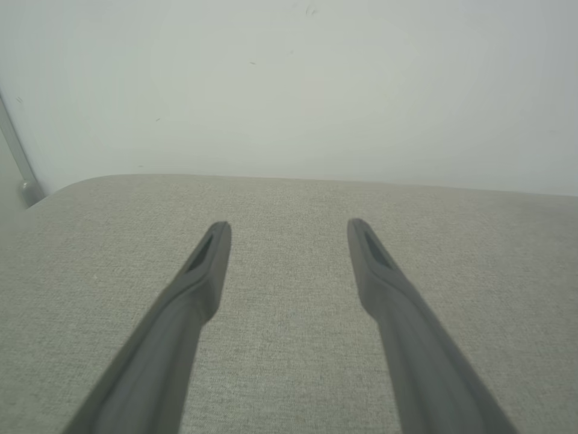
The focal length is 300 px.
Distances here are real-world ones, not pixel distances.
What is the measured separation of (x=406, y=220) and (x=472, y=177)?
419 mm

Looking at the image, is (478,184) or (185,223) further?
(478,184)

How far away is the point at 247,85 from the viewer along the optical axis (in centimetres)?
59.5

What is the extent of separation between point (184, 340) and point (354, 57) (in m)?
0.61

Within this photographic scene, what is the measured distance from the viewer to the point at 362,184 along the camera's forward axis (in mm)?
484

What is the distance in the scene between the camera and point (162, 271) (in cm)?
29.5

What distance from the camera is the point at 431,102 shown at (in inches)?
23.02

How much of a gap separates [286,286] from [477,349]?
0.16 m

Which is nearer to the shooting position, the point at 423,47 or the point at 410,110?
the point at 423,47

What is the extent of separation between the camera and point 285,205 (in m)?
0.41

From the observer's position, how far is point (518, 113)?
58.3 centimetres

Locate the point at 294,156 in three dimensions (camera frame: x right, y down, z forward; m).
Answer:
(0.014, -0.139, 0.668)

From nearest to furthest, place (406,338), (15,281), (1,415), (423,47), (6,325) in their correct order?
(406,338) → (1,415) → (6,325) → (15,281) → (423,47)

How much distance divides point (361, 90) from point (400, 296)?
59.3cm

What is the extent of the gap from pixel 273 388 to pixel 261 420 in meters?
0.02

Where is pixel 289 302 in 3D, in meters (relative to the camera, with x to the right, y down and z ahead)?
(0.001, 0.075, 0.262)

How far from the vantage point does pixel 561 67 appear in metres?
0.53

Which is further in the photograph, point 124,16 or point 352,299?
point 124,16

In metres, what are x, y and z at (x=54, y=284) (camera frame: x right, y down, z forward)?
(-0.219, 0.063, 0.281)

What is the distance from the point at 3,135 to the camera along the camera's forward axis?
67.3cm

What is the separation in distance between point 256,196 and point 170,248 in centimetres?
14.9

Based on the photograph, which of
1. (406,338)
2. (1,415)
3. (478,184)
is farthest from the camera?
(478,184)

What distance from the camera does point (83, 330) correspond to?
9.45 inches
